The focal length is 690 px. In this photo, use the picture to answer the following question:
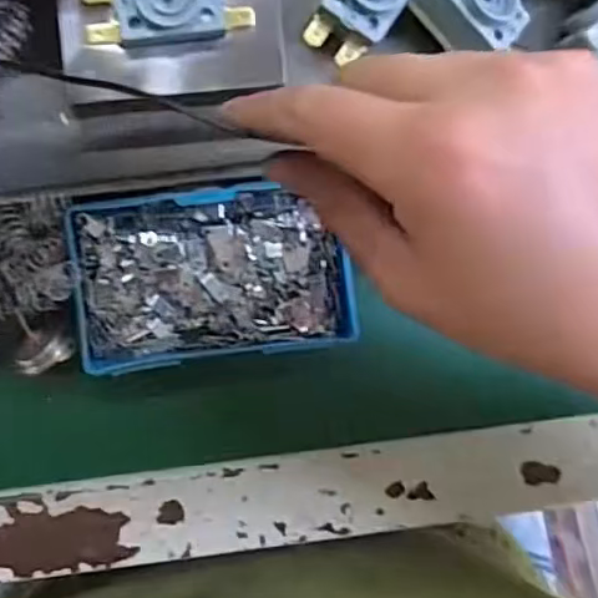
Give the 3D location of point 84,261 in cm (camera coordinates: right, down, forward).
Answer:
(-9.1, -1.6, 28.0)

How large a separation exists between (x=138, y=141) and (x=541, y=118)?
15.7cm

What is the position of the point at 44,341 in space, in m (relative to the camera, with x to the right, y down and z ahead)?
(-0.107, 0.018, 0.278)

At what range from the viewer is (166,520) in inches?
12.33

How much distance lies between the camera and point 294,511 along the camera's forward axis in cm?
32.6

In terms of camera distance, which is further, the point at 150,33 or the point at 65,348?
the point at 65,348

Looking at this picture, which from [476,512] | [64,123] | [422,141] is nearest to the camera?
[422,141]

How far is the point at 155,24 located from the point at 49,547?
0.227 metres

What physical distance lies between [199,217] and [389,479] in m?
0.145

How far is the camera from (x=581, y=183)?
171 mm

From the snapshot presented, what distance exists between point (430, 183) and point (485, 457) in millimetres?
206

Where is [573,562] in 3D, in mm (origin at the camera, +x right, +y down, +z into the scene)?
(212, 207, 630)

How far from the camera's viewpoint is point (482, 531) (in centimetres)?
44.6

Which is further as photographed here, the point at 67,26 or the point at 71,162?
the point at 71,162

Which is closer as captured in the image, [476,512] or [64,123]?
[64,123]

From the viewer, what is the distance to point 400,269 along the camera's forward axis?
19.6cm

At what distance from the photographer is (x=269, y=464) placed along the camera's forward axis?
321 mm

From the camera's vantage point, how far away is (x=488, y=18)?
0.865ft

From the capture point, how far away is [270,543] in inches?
12.81

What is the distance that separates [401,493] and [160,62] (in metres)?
0.217

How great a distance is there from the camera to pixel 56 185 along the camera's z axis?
0.874 ft

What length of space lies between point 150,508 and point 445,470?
5.28 inches

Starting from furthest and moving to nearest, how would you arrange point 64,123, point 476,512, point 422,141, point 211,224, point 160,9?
1. point 476,512
2. point 211,224
3. point 64,123
4. point 160,9
5. point 422,141
